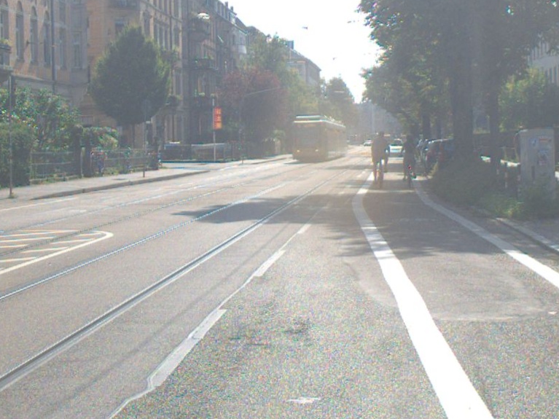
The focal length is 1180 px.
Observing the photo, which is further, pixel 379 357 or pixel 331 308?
pixel 331 308

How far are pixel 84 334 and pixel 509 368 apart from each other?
336 centimetres

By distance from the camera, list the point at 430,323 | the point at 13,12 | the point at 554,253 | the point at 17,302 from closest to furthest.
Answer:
the point at 430,323
the point at 17,302
the point at 554,253
the point at 13,12

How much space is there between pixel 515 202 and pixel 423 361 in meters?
14.5

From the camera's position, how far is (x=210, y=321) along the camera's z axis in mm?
9866

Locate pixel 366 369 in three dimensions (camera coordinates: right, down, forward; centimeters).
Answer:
(57, 99, 782)

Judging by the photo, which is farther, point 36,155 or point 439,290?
point 36,155

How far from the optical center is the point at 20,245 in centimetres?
1780

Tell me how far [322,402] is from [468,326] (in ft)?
10.0

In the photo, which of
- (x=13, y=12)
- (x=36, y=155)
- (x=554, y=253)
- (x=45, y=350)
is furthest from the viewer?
(x=13, y=12)

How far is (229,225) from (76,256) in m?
5.43

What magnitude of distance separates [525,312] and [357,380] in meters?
3.32

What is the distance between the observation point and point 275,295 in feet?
36.8

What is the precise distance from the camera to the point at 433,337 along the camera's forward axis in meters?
9.01

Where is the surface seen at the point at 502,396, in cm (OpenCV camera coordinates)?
(129, 103, 704)

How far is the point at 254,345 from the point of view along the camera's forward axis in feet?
28.5

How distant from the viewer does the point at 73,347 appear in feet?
28.9

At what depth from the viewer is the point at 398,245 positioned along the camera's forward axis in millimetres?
16071

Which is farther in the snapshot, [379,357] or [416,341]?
[416,341]

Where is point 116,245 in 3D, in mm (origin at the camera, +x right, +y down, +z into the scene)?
(-2423, 504, 17494)

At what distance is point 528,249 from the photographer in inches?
632

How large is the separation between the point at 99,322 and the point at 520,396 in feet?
13.6

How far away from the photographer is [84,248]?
55.6ft
